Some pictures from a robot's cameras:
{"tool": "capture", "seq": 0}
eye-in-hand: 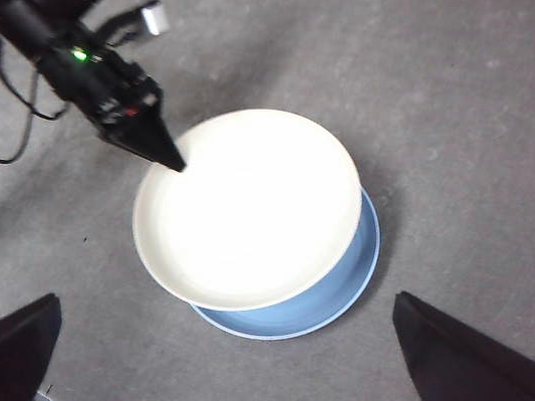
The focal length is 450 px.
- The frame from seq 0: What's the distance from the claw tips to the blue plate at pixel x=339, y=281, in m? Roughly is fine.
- 0.31 metres.
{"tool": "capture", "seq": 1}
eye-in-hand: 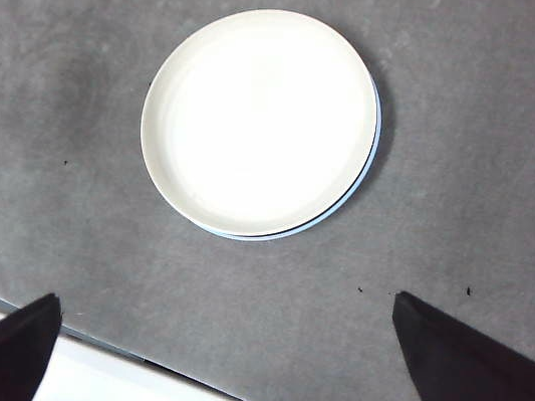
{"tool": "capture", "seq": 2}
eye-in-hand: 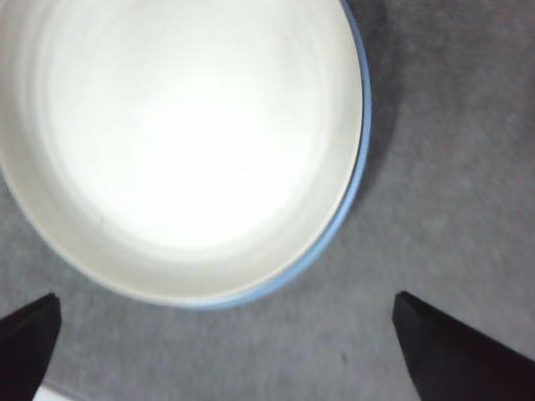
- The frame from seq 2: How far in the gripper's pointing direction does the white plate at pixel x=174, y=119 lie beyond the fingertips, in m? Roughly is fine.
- 0.15 metres.
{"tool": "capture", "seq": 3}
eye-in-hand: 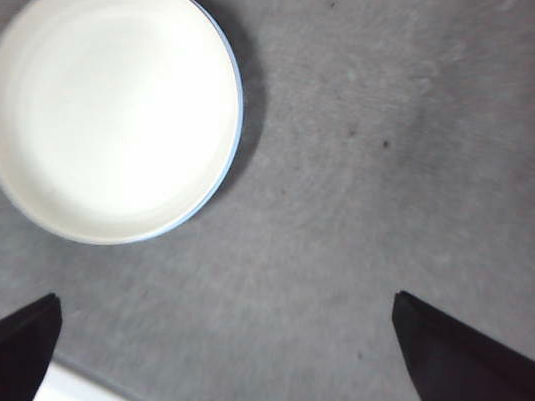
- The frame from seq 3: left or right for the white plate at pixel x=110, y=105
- Left.
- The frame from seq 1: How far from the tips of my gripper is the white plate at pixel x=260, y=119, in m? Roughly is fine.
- 0.31 metres.
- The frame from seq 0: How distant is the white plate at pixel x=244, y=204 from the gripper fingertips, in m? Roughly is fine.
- 0.30 metres.
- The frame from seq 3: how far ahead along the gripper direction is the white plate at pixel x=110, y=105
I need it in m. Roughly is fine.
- 0.26 metres.
